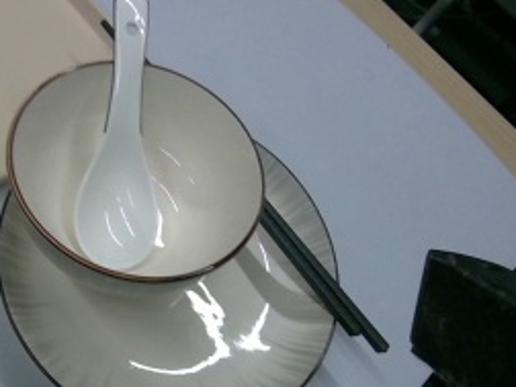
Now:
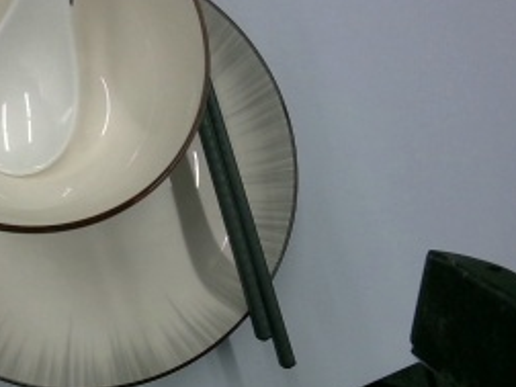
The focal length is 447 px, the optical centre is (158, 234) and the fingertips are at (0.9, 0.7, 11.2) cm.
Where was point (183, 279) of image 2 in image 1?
[269, 320]
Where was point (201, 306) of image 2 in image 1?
[292, 333]
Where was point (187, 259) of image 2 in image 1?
[268, 306]
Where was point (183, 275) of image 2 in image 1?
[268, 317]
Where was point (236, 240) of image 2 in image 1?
[303, 268]
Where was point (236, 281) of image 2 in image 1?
[312, 305]
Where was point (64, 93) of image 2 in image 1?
[146, 201]
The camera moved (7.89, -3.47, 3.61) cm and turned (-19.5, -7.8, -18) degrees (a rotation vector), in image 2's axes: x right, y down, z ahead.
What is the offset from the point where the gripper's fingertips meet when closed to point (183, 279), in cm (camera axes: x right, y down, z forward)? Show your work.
In image 1: (269, 320)
Lens distortion: small
Without the rotation = (269, 320) rotated by (19.5, 7.8, 18) degrees = (324, 210)
Disparity in x = 324 - 183 = 141 px
Pixels from centre = 324 - 158 = 166 px
Depth = (focal length × move right - pixels from centre × move ahead) / disparity = (447 × 7.89 - 166 × 3.61) / 141 = (3526.83 - 599.26) / 141 = 2927.57 / 141 = 20.8 cm
Right of the camera = (x - centre x) × depth / focal length = (183 - 158) × 20.8 / 447 = 1.2 cm
Down from the camera = (y - centre y) × depth / focal length = (279 - 234) × 20.8 / 447 = 2.1 cm
From the fingertips = (right, down, depth) - fingertips = (1.2, 2.1, 20.8) - (0.9, 0.7, 11.2) = (0.3, 1.4, 9.6) cm
Between the fingers? no
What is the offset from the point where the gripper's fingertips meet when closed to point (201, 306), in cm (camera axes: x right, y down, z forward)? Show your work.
In image 1: (292, 333)
Lens distortion: small
Without the rotation = (292, 333) rotated by (19.5, 7.8, 18) degrees = (341, 229)
Disparity in x = 341 - 201 = 140 px
Pixels from centre = 341 - 158 = 183 px
Depth = (focal length × move right - pixels from centre × move ahead) / disparity = (447 × 7.89 - 183 × 3.61) / 140 = (3526.83 - 660.63) / 140 = 2866.2 / 140 = 20.5 cm
Right of the camera = (x - centre x) × depth / focal length = (201 - 158) × 20.5 / 447 = 2.0 cm
Down from the camera = (y - centre y) × depth / focal length = (306 - 234) × 20.5 / 447 = 3.3 cm
From the fingertips = (right, down, depth) - fingertips = (2.0, 3.3, 20.5) - (0.9, 0.7, 11.2) = (1.1, 2.6, 9.3) cm
Between the fingers? no
